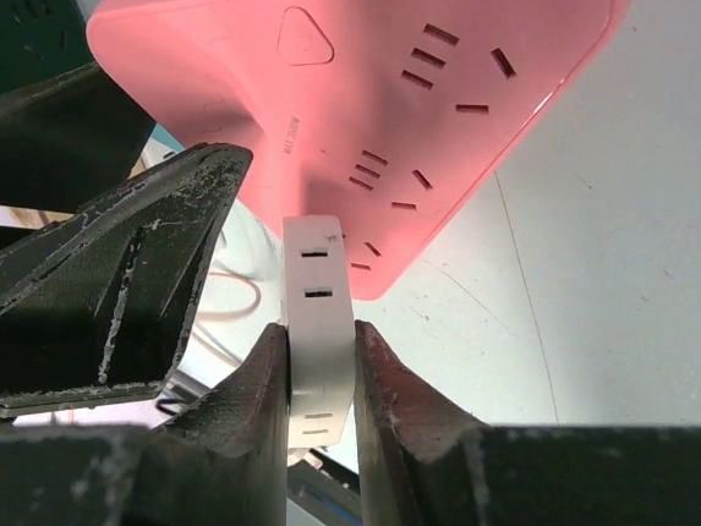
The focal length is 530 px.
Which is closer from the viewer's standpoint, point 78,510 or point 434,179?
point 78,510

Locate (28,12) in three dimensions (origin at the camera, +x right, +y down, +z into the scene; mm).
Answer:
(-133, -103, 210)

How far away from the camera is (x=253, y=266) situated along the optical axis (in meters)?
0.328

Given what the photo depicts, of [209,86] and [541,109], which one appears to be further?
[209,86]

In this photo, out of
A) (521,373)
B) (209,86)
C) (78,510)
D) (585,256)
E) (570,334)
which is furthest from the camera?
(521,373)

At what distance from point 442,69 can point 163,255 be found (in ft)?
0.300

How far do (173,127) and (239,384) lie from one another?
0.311 ft

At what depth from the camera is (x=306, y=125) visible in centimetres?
14.1

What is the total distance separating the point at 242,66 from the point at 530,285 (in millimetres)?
122

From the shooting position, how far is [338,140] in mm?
141

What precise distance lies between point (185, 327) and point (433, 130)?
9.6 centimetres

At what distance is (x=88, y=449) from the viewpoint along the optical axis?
0.033 metres

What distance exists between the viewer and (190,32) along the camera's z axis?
12.8 cm

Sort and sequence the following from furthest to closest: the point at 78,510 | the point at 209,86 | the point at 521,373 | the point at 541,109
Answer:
1. the point at 521,373
2. the point at 209,86
3. the point at 541,109
4. the point at 78,510

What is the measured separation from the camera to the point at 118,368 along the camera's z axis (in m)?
0.156

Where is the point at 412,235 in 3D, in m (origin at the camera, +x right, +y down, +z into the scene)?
(0.019, -0.008, 0.162)

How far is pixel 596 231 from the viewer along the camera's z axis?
16.0 centimetres

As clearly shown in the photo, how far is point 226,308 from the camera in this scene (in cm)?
40.6

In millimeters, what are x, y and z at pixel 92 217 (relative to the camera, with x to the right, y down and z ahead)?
(-65, -12, 129)

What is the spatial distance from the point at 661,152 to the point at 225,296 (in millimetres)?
314

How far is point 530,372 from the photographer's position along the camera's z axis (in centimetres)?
21.6

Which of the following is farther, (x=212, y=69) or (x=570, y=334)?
(x=570, y=334)

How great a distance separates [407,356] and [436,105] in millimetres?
170
